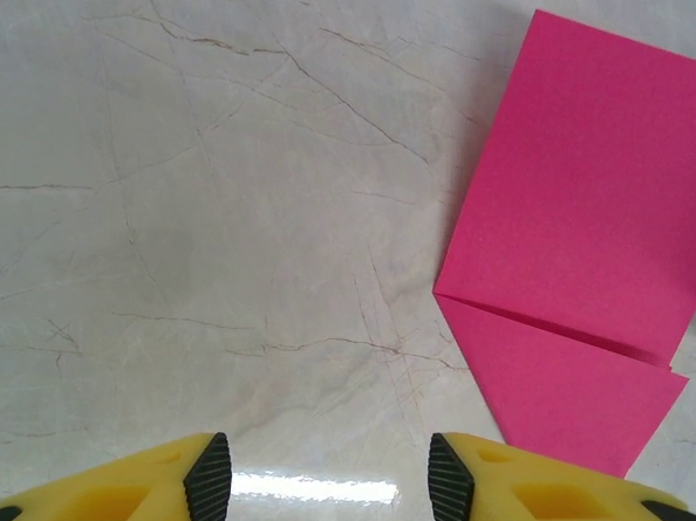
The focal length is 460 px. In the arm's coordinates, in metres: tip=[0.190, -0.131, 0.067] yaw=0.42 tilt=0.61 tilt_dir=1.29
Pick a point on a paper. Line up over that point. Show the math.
Paper: pixel (580, 239)
Where the gripper would land: (257, 396)
Offset right in the image ~ 0.113 m
Offset up in the image ~ 0.049 m
Image right, in the arm's axes = (cos(yaw), sin(yaw)) = (cos(0.42), sin(0.42)) = (0.913, 0.408)
Image up, in the arm's axes = (-sin(yaw), cos(yaw)) = (-0.408, 0.913)
Move = offset right * image right + offset up * image up = 0.113 * (0.913, 0.408) + 0.049 * (-0.408, 0.913) = (0.083, 0.091) m
Target = tip + move = (0.190, -0.131) + (0.083, 0.091) = (0.273, -0.040) m
Length of the move = sqrt(0.083**2 + 0.091**2) = 0.123 m
Lined up already (within 0.02 m)? 0.123 >= 0.02, so no
